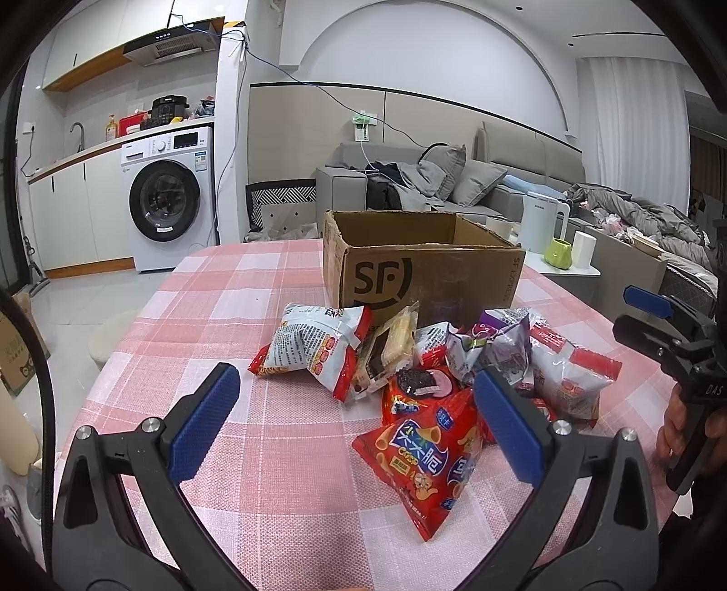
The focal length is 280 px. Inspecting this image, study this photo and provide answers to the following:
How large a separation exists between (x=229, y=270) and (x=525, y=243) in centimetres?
127.2

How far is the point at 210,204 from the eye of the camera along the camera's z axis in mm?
1778

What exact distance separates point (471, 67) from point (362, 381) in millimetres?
3324

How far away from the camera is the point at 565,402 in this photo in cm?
18.5

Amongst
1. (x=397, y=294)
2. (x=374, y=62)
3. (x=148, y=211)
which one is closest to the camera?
(x=397, y=294)

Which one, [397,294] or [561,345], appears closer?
[561,345]

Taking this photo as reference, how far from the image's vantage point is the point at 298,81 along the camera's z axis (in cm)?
196.5

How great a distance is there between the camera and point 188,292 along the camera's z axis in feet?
1.50

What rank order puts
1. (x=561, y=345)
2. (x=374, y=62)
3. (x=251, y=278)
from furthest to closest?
(x=374, y=62) > (x=251, y=278) > (x=561, y=345)

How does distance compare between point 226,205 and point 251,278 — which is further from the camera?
point 226,205

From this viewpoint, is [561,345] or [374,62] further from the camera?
[374,62]

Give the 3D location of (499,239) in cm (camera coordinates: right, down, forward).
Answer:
(21.5, -7.0, 37.8)

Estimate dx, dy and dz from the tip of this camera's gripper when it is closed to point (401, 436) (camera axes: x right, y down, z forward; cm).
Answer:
(3.2, 7.2, 4.5)

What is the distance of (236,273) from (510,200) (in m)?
2.25

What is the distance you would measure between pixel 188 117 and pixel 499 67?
329.3cm

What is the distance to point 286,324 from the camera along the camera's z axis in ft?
0.94

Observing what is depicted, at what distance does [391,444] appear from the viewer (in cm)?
17.9

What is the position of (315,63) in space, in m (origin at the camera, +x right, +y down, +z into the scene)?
(-0.377, -2.014, 1.930)

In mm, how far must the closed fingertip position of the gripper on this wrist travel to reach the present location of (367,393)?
147

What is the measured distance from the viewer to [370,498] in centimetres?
17.1

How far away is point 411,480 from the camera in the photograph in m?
0.15

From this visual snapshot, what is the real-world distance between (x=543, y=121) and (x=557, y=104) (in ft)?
1.63

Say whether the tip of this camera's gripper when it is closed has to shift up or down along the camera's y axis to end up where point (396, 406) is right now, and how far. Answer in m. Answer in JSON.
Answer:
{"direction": "down", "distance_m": 0.070}

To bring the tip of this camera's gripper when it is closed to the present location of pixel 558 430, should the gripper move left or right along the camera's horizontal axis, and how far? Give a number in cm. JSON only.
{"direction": "right", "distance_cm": 6.1}

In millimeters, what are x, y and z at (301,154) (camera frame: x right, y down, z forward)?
(-487, -1151, 2227)

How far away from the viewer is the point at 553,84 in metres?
2.27

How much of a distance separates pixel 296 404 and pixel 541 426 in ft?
0.79
